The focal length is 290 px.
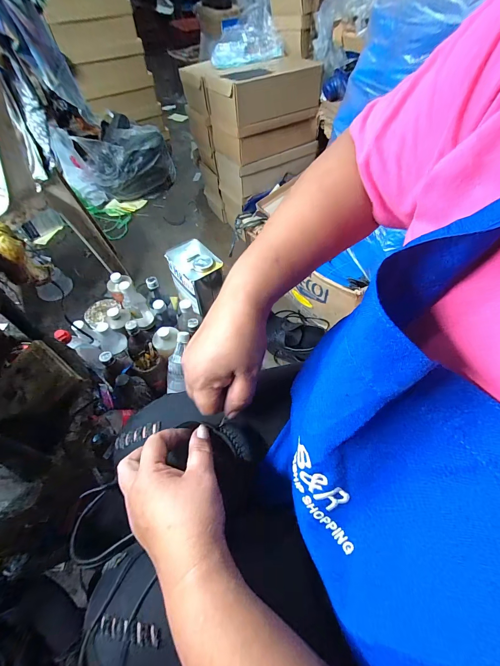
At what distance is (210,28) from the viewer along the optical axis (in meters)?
1.71

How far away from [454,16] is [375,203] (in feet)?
1.52

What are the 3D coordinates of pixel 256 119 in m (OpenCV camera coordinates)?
(0.018, -0.630, 0.854)

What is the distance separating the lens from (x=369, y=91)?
60.9 cm

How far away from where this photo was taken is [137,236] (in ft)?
4.02

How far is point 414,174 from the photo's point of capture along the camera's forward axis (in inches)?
8.28

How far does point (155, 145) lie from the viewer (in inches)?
52.17

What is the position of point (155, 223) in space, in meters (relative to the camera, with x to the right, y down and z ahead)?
(-0.416, -0.485, 1.282)

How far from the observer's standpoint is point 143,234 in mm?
1229

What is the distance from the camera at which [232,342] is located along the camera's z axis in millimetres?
251

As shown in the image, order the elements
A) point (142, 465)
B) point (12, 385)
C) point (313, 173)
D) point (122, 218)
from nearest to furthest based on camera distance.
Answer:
point (142, 465), point (313, 173), point (12, 385), point (122, 218)

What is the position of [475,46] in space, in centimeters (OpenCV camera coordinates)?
(12.8, -16.2, 16.4)

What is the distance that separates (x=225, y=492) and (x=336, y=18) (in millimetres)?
1160

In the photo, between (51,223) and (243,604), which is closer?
(243,604)

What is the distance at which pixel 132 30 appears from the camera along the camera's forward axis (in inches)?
47.77

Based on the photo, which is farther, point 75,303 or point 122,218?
point 122,218

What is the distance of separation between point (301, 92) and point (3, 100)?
2.533 feet

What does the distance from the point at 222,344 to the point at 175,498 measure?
0.12m

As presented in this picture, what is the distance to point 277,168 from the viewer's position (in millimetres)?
1004

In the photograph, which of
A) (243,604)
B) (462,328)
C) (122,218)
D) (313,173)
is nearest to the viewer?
(462,328)

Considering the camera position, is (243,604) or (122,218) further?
(122,218)

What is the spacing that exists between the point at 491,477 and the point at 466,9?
26.76 inches

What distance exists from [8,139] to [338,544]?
3.065ft
